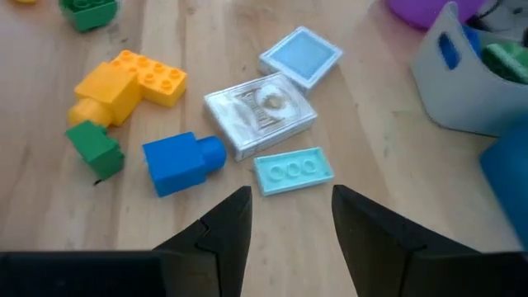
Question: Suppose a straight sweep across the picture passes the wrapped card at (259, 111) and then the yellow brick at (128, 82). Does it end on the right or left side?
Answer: left

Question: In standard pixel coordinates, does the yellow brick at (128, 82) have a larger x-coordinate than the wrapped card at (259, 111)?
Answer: no

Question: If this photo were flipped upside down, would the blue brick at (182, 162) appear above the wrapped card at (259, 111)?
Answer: yes

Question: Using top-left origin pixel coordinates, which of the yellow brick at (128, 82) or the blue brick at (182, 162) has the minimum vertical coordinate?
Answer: the yellow brick

